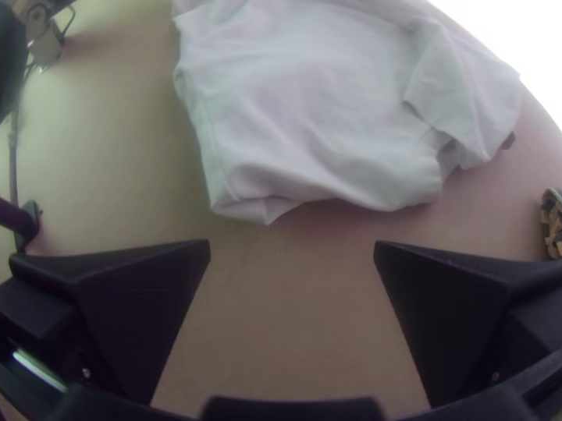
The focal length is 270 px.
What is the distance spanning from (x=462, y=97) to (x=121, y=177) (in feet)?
1.152

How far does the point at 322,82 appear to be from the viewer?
0.779ft

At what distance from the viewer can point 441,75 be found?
0.224 m

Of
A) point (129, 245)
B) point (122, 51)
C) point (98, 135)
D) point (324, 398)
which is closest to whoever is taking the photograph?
point (324, 398)

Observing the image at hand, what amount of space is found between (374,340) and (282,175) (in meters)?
0.147

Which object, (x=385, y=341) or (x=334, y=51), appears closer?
(x=385, y=341)

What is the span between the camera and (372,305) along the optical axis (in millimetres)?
195

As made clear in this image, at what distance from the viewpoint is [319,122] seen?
22.2 cm

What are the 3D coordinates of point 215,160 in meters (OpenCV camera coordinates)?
(-0.044, -0.033, 0.175)

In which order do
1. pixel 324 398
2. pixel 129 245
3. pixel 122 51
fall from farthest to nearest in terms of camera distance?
pixel 122 51 > pixel 129 245 > pixel 324 398

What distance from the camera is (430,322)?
67mm

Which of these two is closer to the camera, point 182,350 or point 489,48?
point 182,350

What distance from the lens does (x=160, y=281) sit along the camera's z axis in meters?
0.075

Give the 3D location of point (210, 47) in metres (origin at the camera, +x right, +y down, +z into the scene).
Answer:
(-0.081, -0.177, 0.250)

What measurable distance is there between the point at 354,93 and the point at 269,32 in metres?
0.146

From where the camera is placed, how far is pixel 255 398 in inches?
6.74

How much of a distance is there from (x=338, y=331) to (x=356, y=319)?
1.7 cm

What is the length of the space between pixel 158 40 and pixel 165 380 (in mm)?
394

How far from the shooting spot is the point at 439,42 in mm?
225

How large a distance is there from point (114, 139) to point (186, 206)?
4.73 inches

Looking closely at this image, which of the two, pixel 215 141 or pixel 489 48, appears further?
pixel 489 48

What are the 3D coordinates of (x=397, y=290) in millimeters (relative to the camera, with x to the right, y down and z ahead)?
(42, 30, 89)

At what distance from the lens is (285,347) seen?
18.5 centimetres
